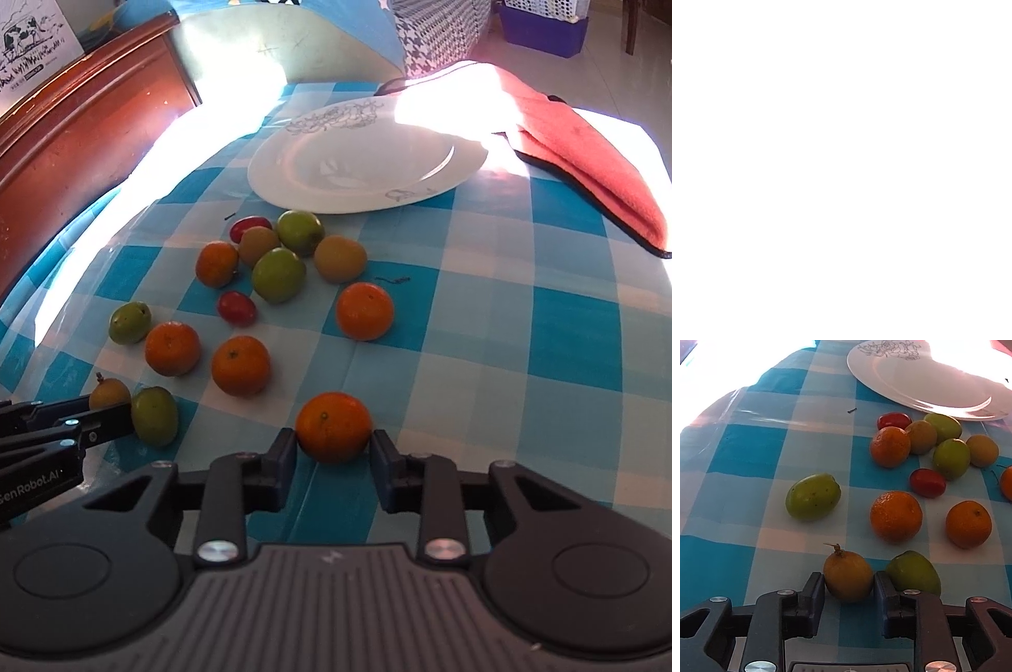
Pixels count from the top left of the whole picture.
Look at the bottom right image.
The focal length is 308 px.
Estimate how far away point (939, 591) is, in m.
0.17
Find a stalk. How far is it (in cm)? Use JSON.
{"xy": [837, 549], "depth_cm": 15.9}
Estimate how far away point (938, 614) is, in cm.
8.7
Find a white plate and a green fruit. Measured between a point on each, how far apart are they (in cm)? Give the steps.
White plate: pixel (930, 382), depth: about 33.7 cm
Green fruit: pixel (913, 573), depth: about 16.4 cm
Difference in the image plane: about 19.3 cm
Depth difference = 33.7 - 16.4 = 17.3 cm
Straight-line distance = sqrt(difference in the image plane^2 + depth difference^2) = sqrt(19.3^2 + 17.3^2) = 25.9 cm
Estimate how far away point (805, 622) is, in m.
0.10
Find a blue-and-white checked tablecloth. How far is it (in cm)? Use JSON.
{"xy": [751, 452], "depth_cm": 24.1}
